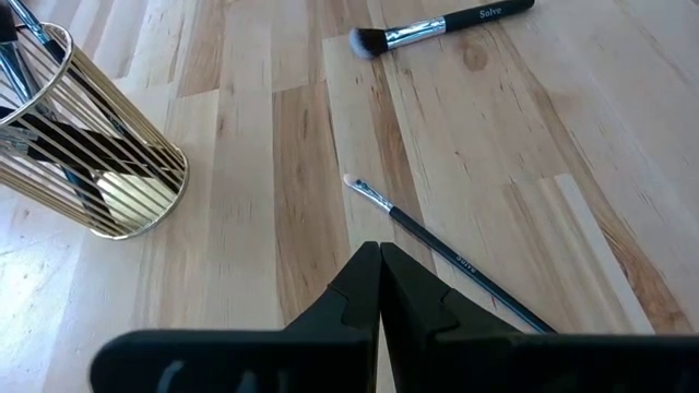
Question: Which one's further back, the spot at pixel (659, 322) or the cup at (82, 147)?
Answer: cup at (82, 147)

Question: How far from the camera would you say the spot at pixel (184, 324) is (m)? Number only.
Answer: 0.193

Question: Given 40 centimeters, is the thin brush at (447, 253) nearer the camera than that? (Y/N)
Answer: Y

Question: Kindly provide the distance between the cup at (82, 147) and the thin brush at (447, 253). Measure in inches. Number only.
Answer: 7.8

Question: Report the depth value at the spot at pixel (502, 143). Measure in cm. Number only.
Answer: 21.5

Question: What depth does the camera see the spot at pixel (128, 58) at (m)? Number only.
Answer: 0.327

